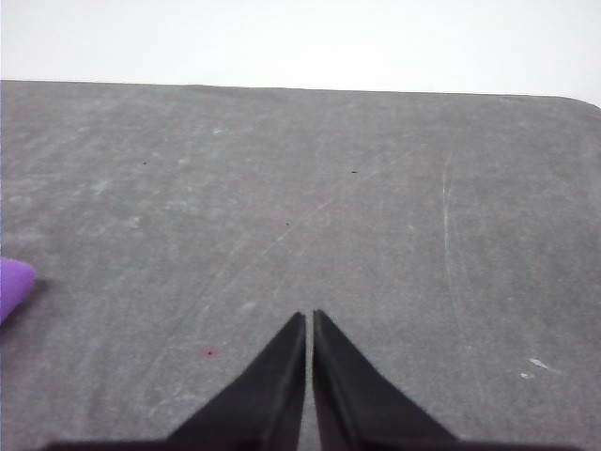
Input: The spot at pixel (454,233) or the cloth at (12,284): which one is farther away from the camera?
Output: spot at pixel (454,233)
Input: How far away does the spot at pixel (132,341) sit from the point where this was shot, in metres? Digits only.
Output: 0.258
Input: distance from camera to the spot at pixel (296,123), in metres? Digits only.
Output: 0.562
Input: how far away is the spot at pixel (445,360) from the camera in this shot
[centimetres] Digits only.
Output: 25.0
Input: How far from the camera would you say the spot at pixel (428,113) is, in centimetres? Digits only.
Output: 60.1
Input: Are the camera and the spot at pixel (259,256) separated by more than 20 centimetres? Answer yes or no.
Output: yes
